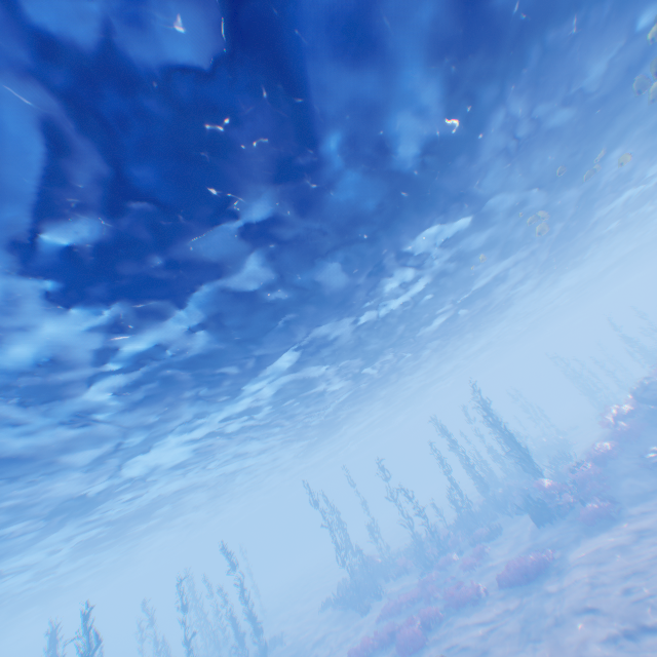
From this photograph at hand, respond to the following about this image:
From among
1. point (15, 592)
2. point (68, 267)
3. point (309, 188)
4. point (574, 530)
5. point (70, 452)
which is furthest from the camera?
point (15, 592)

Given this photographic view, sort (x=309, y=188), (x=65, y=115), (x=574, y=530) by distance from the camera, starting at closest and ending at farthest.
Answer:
(x=65, y=115) < (x=309, y=188) < (x=574, y=530)

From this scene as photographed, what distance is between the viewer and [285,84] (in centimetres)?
584

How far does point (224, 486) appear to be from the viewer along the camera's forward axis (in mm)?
33938

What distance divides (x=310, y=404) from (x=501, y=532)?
14500mm

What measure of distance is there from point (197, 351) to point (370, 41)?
9.67 m

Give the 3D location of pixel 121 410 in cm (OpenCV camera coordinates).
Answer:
(-763, 301, 1211)

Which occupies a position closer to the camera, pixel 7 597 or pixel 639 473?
pixel 639 473

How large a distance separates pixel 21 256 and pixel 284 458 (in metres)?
35.9

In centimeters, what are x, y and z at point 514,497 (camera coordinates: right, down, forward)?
(1292, 1171, 2278)

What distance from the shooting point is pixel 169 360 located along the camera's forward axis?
11.0 metres

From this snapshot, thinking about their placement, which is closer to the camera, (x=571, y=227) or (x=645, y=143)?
(x=645, y=143)

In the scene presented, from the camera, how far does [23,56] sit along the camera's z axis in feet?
13.5

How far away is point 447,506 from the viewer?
35844 millimetres

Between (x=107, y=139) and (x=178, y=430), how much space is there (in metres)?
14.2

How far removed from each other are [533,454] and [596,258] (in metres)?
19.5

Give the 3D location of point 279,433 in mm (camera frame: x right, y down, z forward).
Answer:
(-4008, 8648, 27000)

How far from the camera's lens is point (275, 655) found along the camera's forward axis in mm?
22156

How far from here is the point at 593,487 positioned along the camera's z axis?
16328mm

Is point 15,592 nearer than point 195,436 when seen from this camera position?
No

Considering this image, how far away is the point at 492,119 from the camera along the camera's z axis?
357 inches

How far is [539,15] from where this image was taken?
7168 mm

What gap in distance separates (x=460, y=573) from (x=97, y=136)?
23.7 m
